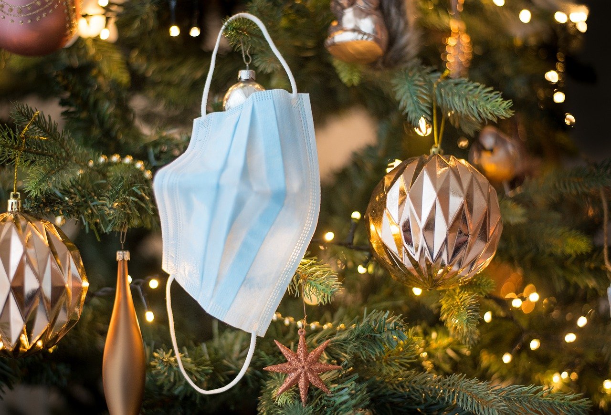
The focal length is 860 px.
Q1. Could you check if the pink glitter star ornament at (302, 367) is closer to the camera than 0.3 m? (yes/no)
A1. no

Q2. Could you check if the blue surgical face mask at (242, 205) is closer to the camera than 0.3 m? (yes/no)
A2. no

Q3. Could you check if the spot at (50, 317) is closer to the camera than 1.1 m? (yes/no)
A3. yes

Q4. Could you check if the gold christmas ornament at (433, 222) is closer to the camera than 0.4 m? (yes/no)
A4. no

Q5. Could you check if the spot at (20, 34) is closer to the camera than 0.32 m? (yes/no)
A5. no

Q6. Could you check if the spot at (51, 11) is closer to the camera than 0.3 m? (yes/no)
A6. no

